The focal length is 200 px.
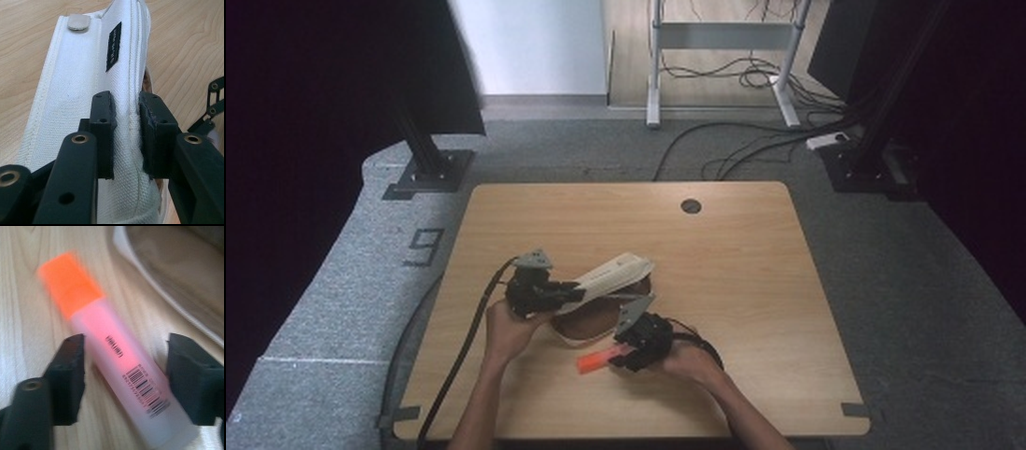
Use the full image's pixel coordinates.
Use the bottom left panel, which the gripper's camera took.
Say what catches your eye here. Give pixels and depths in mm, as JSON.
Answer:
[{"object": "highlighter", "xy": [117, 361], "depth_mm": 98}]

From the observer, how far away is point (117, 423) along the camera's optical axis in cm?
10.2

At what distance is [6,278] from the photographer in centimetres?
13.5

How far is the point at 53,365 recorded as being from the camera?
0.069 m

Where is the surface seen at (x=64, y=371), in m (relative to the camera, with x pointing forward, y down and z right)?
(0.067, 0.011, -0.016)

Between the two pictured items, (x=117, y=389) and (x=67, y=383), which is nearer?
(x=67, y=383)

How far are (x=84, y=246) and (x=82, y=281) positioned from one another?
4.3 cm

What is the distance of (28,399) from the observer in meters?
0.060

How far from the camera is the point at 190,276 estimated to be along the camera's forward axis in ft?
0.402

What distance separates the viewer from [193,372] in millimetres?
71

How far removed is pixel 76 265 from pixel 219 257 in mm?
89

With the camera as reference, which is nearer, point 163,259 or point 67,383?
point 67,383

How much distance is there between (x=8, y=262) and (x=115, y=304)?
3.24 inches

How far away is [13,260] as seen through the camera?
14.1cm

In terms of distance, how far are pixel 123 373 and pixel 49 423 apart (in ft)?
0.161

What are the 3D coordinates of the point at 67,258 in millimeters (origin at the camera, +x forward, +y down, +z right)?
(126, -50, -28)

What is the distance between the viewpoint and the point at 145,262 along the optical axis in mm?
121

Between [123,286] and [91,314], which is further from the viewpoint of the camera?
[123,286]
